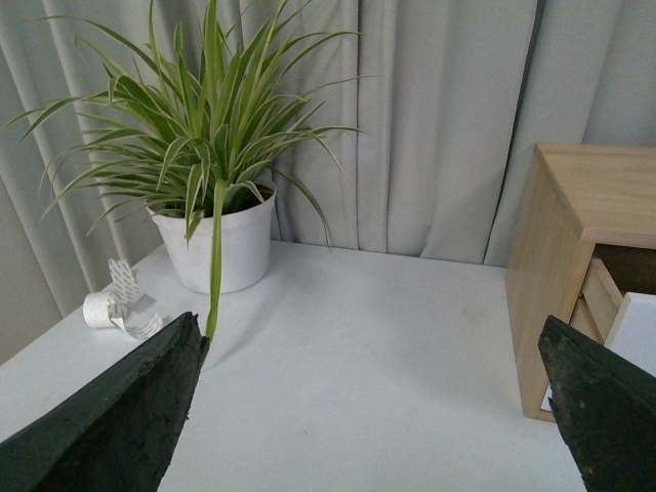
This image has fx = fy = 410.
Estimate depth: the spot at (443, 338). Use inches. The spot at (443, 338) sits about 21.1 inches away.
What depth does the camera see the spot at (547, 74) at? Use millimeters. Close to 513 millimeters.
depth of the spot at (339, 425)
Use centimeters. Maybe 42.4 centimeters.
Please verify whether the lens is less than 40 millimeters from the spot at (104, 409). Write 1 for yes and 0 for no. 0
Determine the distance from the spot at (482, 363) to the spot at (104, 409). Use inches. Approximately 19.5 inches.
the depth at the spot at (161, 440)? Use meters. I'd estimate 0.084 meters.
